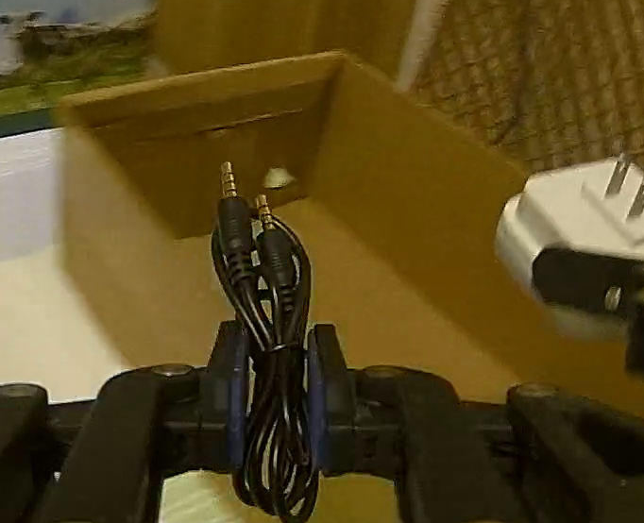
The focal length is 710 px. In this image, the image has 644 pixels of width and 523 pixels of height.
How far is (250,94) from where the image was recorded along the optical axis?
17.08 inches

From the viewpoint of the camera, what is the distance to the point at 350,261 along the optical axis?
0.504 metres

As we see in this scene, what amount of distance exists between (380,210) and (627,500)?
1.423 feet

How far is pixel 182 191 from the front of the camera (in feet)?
1.487

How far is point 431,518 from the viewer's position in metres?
0.067

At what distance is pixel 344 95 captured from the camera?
18.94 inches

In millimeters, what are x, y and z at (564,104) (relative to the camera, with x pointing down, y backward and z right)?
(-179, -785, 287)

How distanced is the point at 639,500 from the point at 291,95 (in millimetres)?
420

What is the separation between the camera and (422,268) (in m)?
0.484

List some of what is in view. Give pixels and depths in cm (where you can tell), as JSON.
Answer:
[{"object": "open cardboard box", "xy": [382, 151], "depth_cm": 47.4}, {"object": "coiled black audio cable", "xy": [274, 349]}, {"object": "adapter", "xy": [600, 236]}]

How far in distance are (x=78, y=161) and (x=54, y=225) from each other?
5.02 inches

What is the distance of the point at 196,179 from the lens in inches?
17.92

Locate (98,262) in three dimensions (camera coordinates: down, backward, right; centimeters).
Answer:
(0.2, -36.5, -11.9)

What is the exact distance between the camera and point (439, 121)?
0.429 meters

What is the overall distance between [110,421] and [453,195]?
1.233 feet

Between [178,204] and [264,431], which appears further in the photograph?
[178,204]
